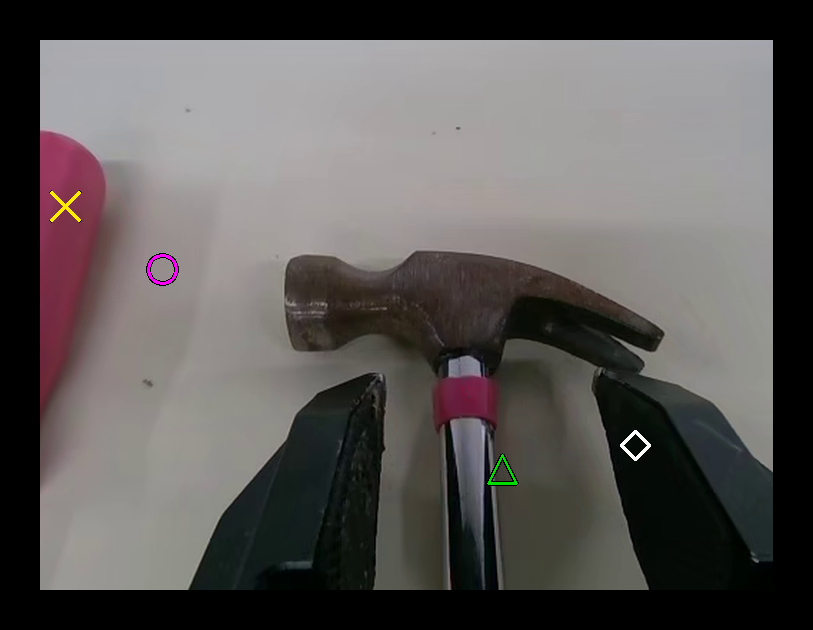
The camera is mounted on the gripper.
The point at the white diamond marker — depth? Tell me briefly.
Roughly 8.6 cm.

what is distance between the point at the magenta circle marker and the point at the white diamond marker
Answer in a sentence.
I get 10.3 cm.

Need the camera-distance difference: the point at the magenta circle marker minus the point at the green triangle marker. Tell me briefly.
Estimated 2.2 cm.

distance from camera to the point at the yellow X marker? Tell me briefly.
11.9 cm or so.

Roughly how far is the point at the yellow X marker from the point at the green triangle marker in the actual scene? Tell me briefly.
~10.3 cm

